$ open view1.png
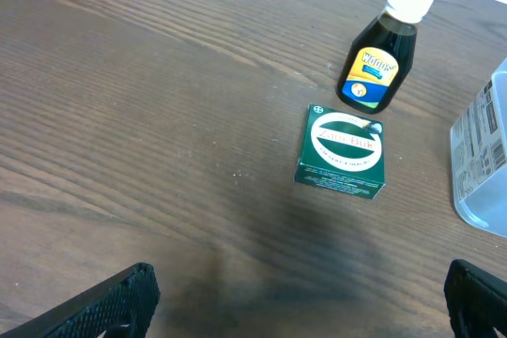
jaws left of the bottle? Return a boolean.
True
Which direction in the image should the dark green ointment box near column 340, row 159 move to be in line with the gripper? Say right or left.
Left
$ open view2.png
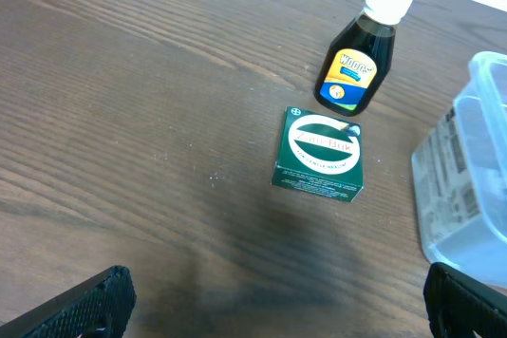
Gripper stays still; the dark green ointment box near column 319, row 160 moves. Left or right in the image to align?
Left
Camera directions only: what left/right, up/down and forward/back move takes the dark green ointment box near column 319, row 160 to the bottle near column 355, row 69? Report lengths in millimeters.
34 millimeters right, 76 millimeters up, 29 millimeters forward
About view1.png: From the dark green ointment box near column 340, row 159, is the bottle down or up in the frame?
Up
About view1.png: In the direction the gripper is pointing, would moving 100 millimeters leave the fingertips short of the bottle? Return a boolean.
True
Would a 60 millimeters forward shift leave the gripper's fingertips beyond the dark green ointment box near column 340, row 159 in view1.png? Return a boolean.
False
